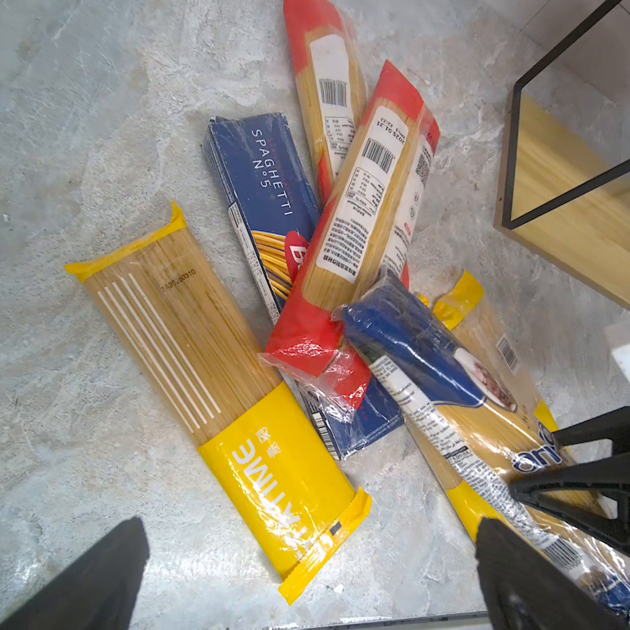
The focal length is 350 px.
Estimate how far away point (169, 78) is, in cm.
29.0
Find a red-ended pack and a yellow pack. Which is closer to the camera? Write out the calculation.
Red-ended pack: pixel (371, 208), depth ~ 28.8 cm
Yellow pack: pixel (168, 307), depth ~ 24.2 cm
Comparison: 24.2 < 28.8
Closer: yellow pack
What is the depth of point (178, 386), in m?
0.24
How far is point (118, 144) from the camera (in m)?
0.27
